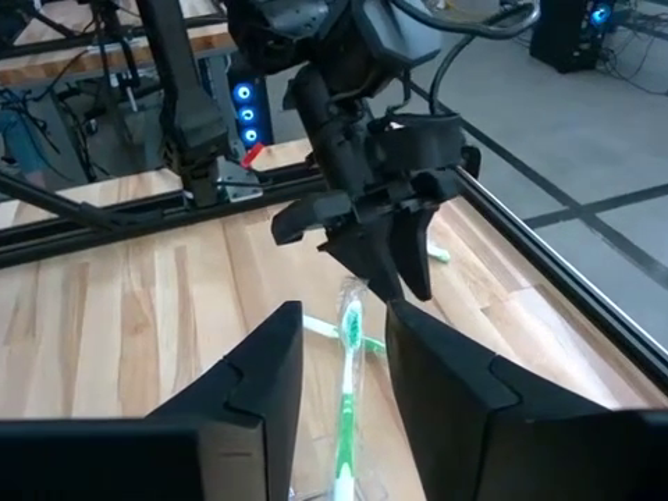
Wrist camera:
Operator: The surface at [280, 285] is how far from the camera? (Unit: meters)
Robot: 0.553 meters
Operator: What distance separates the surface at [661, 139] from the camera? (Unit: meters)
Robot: 2.441 meters
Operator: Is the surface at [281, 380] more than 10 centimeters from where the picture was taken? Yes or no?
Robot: No
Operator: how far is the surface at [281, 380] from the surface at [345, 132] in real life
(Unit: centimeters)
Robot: 29.7 centimeters
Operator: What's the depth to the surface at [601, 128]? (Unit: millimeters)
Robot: 2567 millimeters
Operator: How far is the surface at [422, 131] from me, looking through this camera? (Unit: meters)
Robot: 0.316 meters
